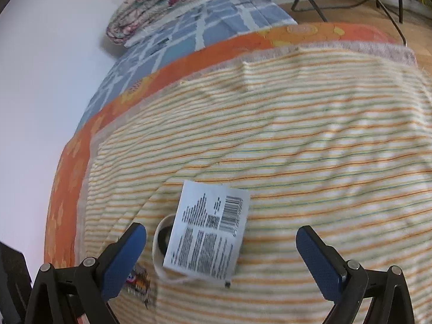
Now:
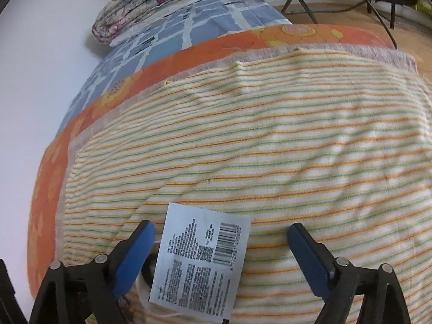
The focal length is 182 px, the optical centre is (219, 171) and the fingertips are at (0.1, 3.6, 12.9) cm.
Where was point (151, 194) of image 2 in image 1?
[169, 177]
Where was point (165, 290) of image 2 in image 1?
[178, 255]
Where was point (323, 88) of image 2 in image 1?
[320, 83]
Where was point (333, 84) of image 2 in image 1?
[329, 80]
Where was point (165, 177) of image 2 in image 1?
[181, 162]
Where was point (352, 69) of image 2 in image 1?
[349, 64]
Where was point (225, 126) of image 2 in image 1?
[232, 118]
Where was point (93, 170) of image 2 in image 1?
[116, 160]
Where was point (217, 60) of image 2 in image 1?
[227, 61]
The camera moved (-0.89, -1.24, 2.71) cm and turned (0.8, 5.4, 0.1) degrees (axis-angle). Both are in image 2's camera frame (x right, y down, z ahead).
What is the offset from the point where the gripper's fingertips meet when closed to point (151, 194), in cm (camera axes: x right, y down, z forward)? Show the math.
Same point in image 1: (169, 177)
Lens distortion: too large to triangulate
Estimated depth ≈ 16.1 cm
Right of the camera ≈ -6.4 cm
Down from the camera ≈ 2.2 cm
From the fingertips = (right, down, depth) - fingertips = (-6.4, 2.2, 16.1) - (0.1, 3.6, 12.9) = (-6.5, -1.4, 3.2) cm
Between the fingers? no
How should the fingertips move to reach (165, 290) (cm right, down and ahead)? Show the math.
Same point in image 1: (178, 255)
Lens distortion: too large to triangulate
Estimated depth ≈ 10.4 cm
Right of the camera ≈ -3.8 cm
Down from the camera ≈ 8.3 cm
From the fingertips = (right, down, depth) - fingertips = (-3.8, 8.3, 10.4) - (0.1, 3.6, 12.9) = (-3.9, 4.7, -2.5) cm
Between the fingers? no
